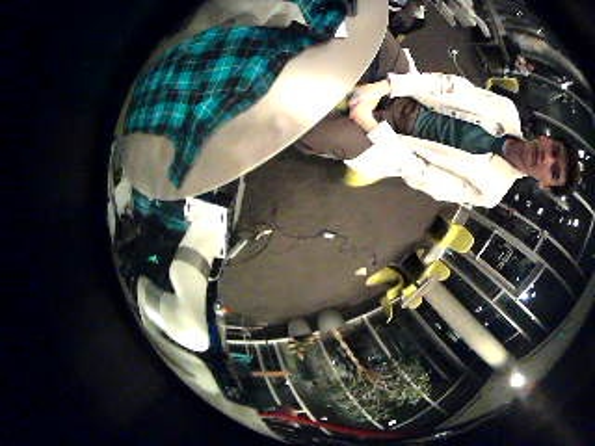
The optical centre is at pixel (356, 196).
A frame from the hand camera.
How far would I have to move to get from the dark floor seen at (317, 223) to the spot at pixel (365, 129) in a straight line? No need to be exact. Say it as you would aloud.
One hundred centimetres.
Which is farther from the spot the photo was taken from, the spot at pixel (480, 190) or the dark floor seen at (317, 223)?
The dark floor seen at (317, 223).
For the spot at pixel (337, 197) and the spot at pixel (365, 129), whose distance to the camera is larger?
The spot at pixel (337, 197).
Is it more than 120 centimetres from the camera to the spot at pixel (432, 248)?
Yes.
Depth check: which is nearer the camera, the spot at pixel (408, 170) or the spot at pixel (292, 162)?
The spot at pixel (408, 170).
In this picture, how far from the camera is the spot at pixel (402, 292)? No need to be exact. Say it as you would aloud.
Two hundred forty-one centimetres.
